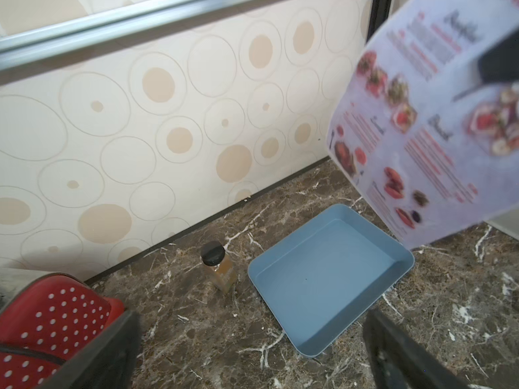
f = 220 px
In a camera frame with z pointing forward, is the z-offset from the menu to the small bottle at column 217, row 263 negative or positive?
positive
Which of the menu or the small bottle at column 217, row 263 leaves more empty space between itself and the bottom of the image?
the menu
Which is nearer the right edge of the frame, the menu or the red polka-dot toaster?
the menu
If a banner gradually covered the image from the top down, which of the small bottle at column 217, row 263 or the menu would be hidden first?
the menu
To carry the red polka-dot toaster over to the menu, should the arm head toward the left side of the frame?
no
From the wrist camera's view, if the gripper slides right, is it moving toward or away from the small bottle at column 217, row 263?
away from
